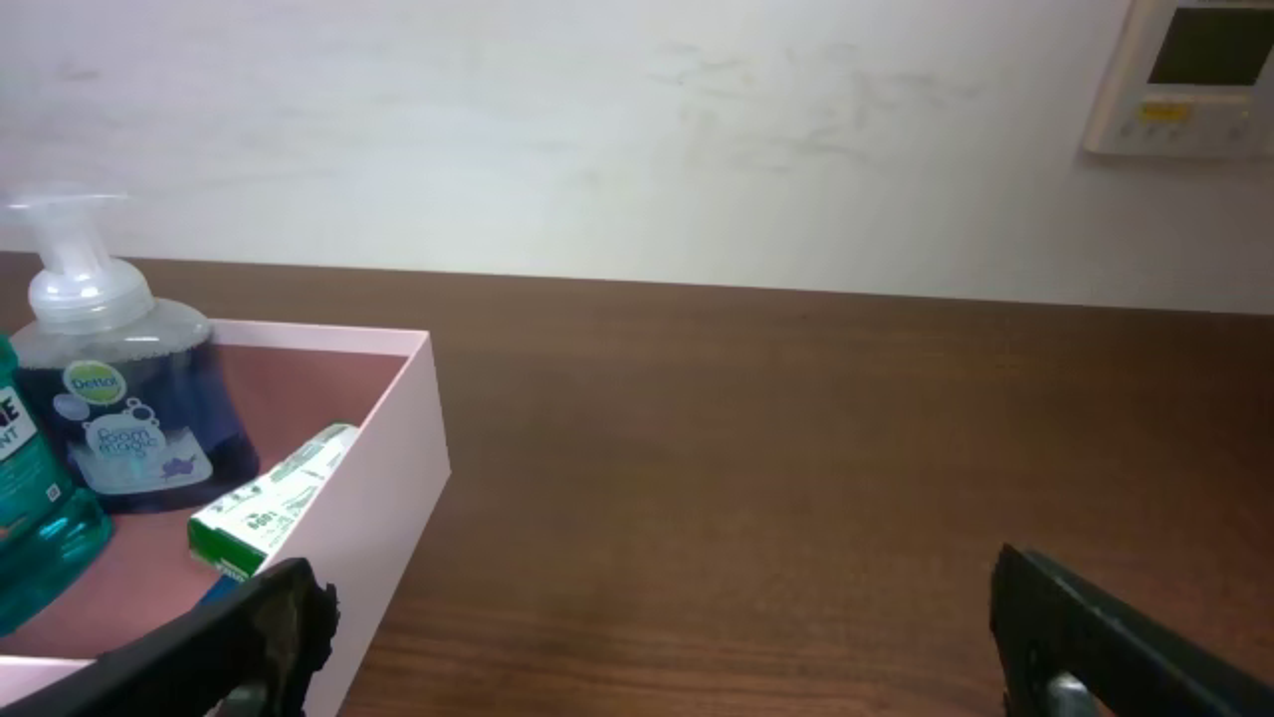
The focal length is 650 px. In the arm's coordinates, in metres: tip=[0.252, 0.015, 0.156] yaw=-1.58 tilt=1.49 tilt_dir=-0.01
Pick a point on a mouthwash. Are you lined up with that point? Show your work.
Mouthwash: at (54, 526)
Going straight down, the gripper lands: below the picture
Offset right in the picture: about -0.257 m
Offset up in the picture: about 0.147 m
Picture right, in the arm's axes = (cos(yaw), sin(yaw)) = (cos(-1.58), sin(-1.58)) = (-0.009, -1.000)
Picture up, in the arm's axes = (-sin(yaw), cos(yaw)) = (1.000, -0.009)
Move = offset right * picture right + offset up * picture up = -0.257 * (-0.009, -1.000) + 0.147 * (1.000, -0.009) = (0.149, 0.256) m
New position = tip + move = (0.252, 0.015) + (0.149, 0.256) = (0.401, 0.271) m
Length of the move = sqrt(0.149^2 + 0.256^2) = 0.296 m
Lined up (within 0.02 m)? 0.296 >= 0.02, so no
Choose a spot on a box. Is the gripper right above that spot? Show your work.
Box: at (315, 377)
Going straight down, the gripper lands: below the picture
Offset right in the picture: about -0.166 m
Offset up in the picture: about 0.225 m
Picture right, in the arm's axes = (cos(yaw), sin(yaw)) = (cos(-1.58), sin(-1.58)) = (-0.009, -1.000)
Picture up, in the arm's axes = (-sin(yaw), cos(yaw)) = (1.000, -0.009)
Move = offset right * picture right + offset up * picture up = -0.166 * (-0.009, -1.000) + 0.225 * (1.000, -0.009) = (0.226, 0.164) m
New position = tip + move = (0.252, 0.015) + (0.226, 0.164) = (0.478, 0.179) m
Length of the move = sqrt(0.226^2 + 0.164^2) = 0.279 m
Lined up (within 0.02 m)? 0.279 >= 0.02, so no
